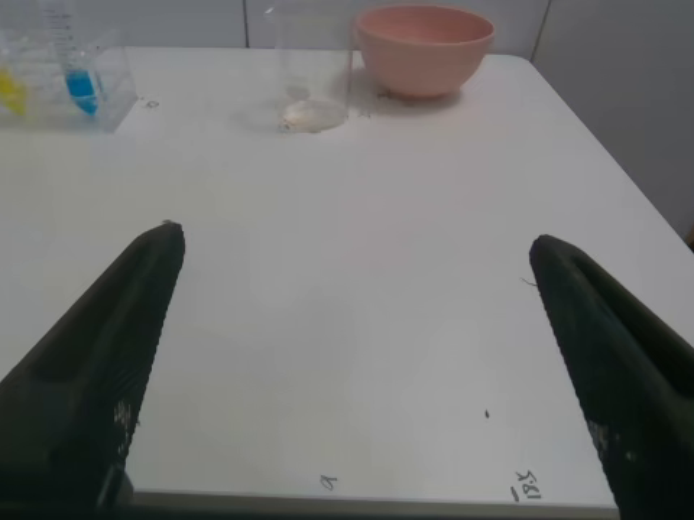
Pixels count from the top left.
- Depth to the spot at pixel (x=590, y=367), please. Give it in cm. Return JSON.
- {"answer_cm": 9.6}
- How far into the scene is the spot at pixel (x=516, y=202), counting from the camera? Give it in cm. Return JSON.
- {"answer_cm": 39.5}
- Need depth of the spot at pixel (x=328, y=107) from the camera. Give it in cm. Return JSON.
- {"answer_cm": 47.3}
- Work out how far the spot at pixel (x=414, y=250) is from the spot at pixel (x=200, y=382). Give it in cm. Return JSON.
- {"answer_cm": 17.4}
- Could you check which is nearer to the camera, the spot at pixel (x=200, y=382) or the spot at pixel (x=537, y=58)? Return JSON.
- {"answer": "spot at pixel (x=200, y=382)"}
